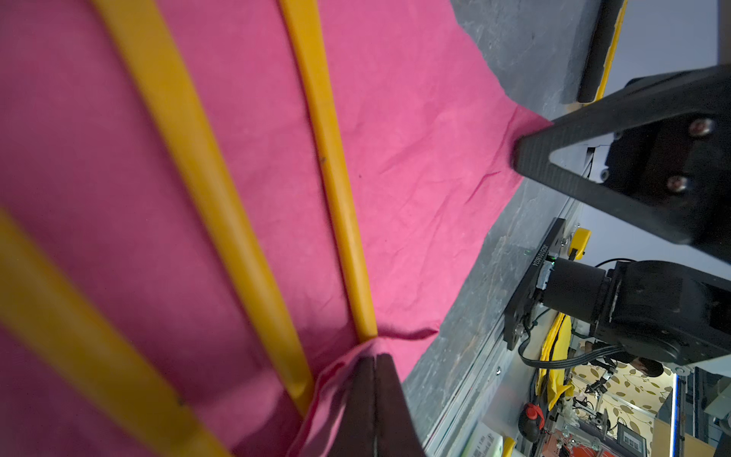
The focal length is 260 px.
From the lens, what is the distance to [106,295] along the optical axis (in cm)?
4.6

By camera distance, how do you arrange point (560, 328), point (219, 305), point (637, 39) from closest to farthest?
1. point (219, 305)
2. point (637, 39)
3. point (560, 328)

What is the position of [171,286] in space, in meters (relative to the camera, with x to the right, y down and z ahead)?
(-0.041, 0.012, 0.052)

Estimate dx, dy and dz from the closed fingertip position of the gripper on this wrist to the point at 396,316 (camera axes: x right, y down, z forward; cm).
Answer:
(1.2, -1.5, 1.4)

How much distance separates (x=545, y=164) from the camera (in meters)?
0.12

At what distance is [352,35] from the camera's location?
65mm

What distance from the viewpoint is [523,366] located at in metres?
0.42

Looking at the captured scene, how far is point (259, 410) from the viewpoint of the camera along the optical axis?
73 mm

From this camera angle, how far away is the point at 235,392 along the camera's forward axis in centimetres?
6.7

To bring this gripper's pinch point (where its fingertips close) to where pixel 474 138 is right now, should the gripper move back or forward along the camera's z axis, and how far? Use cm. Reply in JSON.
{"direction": "forward", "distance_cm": 2.1}

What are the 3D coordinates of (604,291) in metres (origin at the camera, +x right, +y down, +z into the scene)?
(0.260, 0.069, 0.286)

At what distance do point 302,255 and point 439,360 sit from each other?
0.14m

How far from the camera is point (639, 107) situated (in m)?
0.10

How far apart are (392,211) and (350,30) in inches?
1.99

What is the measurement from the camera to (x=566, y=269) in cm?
30.9

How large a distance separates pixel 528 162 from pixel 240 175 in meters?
0.12

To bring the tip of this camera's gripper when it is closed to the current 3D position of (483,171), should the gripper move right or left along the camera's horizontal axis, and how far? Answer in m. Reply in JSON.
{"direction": "right", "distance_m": 0.056}

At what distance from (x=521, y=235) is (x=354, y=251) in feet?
0.73

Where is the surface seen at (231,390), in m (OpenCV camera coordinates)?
(-0.036, 0.040, 0.066)

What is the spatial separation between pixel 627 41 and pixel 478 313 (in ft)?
1.51

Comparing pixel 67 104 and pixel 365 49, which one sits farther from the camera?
pixel 365 49

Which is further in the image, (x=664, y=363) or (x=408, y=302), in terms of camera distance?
(x=664, y=363)

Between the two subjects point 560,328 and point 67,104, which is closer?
point 67,104

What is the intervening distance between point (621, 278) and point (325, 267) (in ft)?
1.17

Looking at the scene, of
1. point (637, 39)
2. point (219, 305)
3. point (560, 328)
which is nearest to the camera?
point (219, 305)

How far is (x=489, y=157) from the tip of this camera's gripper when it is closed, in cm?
10.6

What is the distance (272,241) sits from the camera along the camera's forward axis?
6.6cm
